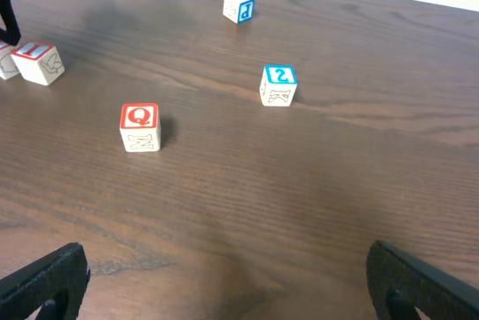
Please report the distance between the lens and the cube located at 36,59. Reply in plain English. The cube located at 36,59 is at a depth of 27.6 cm.
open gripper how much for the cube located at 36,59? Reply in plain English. Edge to edge, the cube located at 36,59 spans 4.2 cm.
